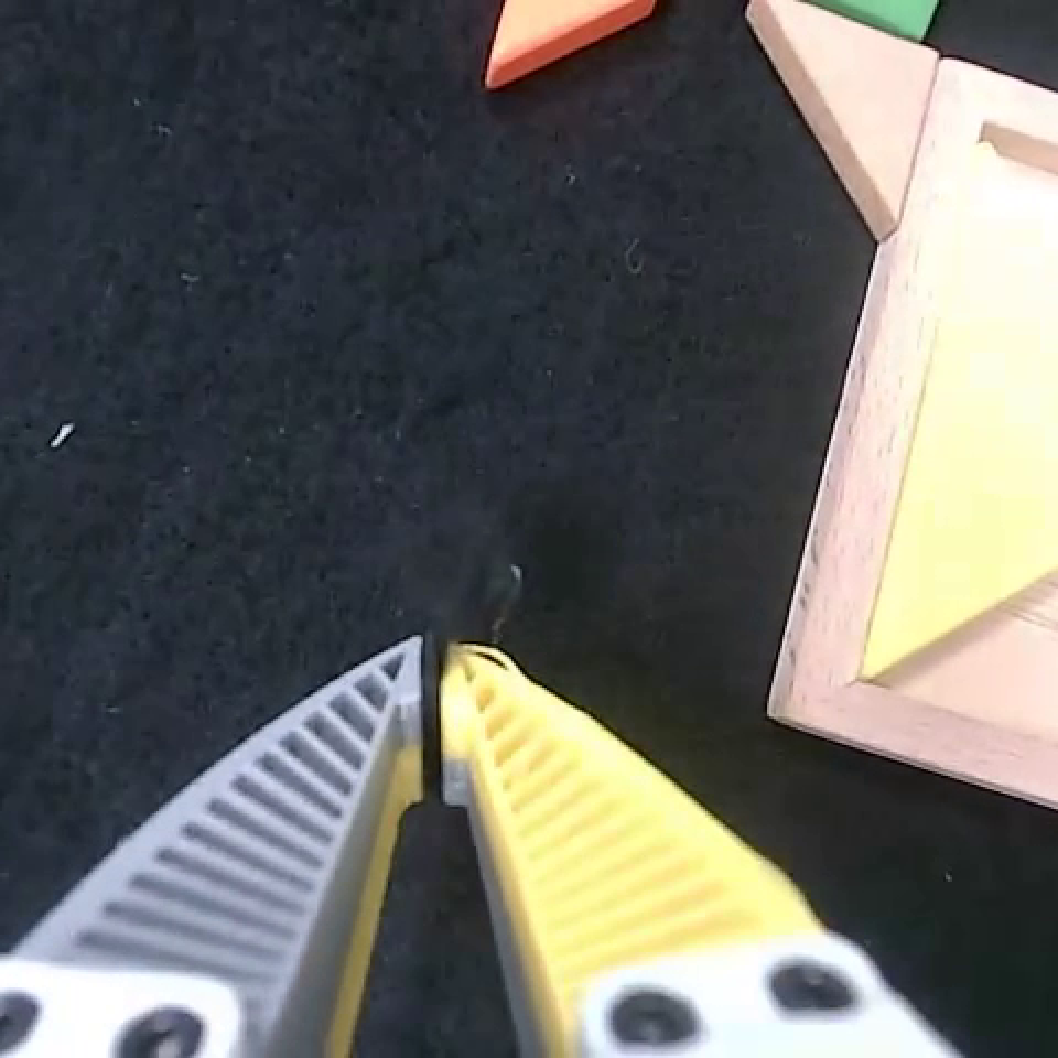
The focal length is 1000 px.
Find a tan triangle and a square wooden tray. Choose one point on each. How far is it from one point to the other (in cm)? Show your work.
Tan triangle: pixel (843, 98), depth ≈ 17.7 cm
Square wooden tray: pixel (843, 552), depth ≈ 16.3 cm
Difference across the image ≈ 7.9 cm
Depth difference = 17.7 - 16.3 = 1.4 cm
Total distance = √(difference across the image² + depth difference²) = √(7.9² + 1.4²) = 8.0 cm
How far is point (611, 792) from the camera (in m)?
0.101
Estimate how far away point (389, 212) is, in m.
0.167
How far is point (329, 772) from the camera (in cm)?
10.3
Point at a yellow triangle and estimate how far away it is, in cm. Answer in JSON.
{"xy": [1041, 474], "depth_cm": 16.9}
